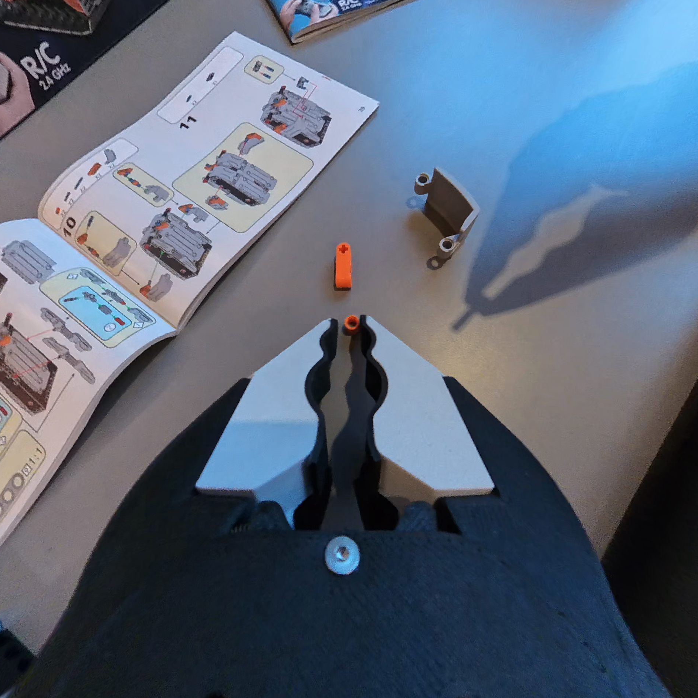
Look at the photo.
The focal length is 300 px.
<question>Is distance camera to pixel <475, 65> smaller than 16 inches? True or false?</question>
<answer>true</answer>
<question>Say the depth of pixel <145, 24>. No need to be exact. Reply in plain English.</question>
<answer>It's roughly 9 inches from the lens.</answer>
<question>Quick one: depth of pixel <514, 147>? No need to be exact. Reply in plain English.</question>
<answer>Looks like 7 inches.</answer>
<question>camera to pixel <692, 222> distance pls
No need to be exact. Reply in plain English.</question>
<answer>It's roughly 6 inches from the lens.</answer>
<question>How far away from the viewer does pixel <157, 44> sit? No need to be exact. Reply in plain English.</question>
<answer>Close to 8 inches.</answer>
<question>the camera and pixel <372, 85> less than 4.1 inches apart? True or false?</question>
<answer>false</answer>
<question>If I drew a straight line from pixel <145, 24> to pixel <372, 85>, how long would it be? No need to be exact. Reply in plain English.</question>
<answer>approx 7 inches</answer>
